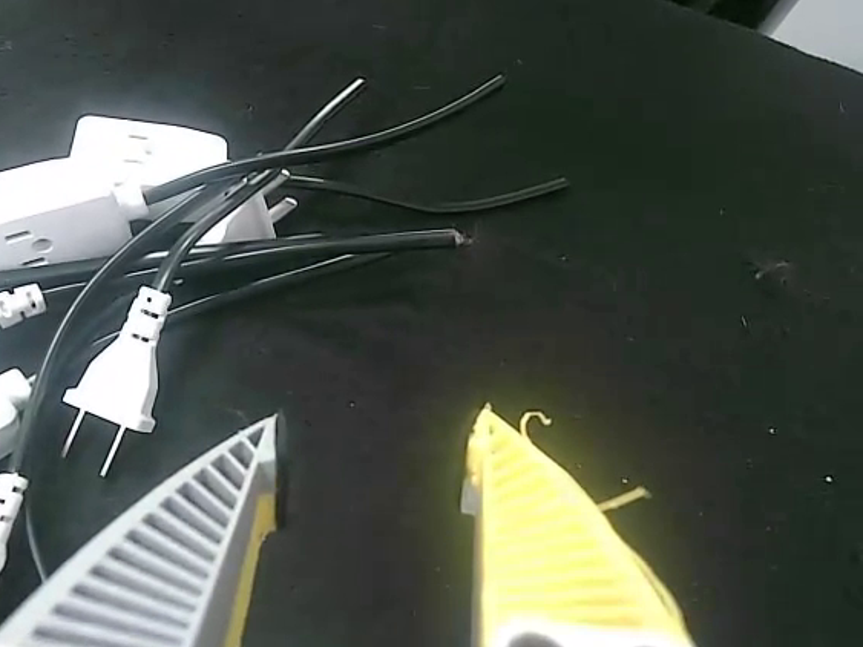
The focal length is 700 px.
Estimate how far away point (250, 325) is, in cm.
22.8
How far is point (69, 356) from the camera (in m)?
0.203
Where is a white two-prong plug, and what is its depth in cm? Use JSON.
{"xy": [115, 390], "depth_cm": 19.2}
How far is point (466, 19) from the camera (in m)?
0.342
